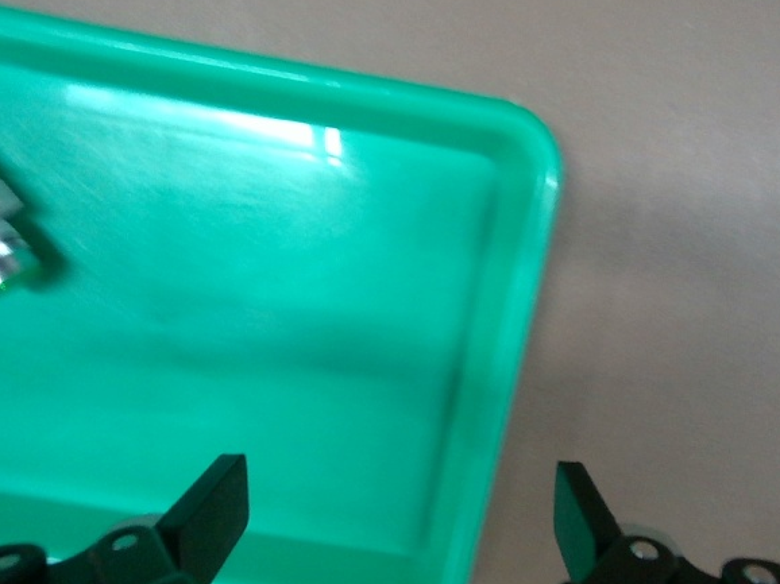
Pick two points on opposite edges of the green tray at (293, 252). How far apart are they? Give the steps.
Real span ≈ 23.0 cm
Edges: (28, 286), (515, 376)
Span in the image = √((515 - 28)² + (376 - 286)²) = 495 px
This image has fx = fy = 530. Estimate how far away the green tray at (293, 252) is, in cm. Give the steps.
Depth = focal length · real span / span in the image = 530 · 23.0 / 495 = 24.6 cm
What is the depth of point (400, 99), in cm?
20.0
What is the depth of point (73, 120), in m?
0.225
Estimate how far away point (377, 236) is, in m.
0.238
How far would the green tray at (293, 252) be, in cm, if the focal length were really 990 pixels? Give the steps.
Depth = focal length · real span / span in the image = 990 · 23.0 / 495 = 46.0 cm
